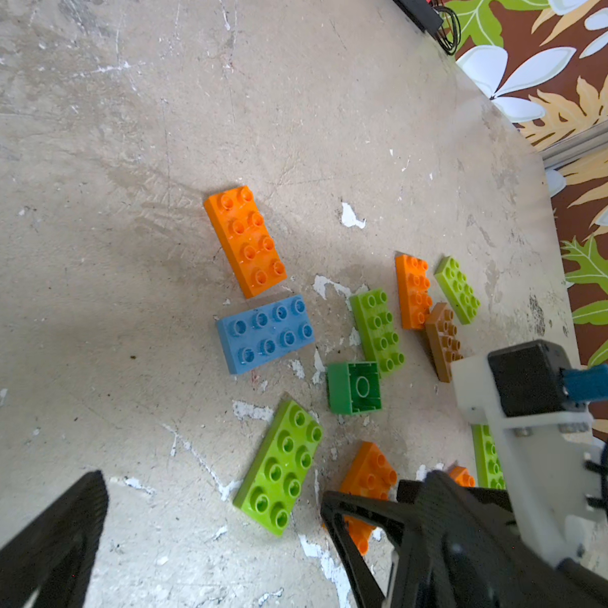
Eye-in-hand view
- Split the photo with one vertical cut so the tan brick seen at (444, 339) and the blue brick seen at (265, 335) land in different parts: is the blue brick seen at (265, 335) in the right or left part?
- Left.
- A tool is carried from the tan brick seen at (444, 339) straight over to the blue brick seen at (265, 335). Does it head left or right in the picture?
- Left.
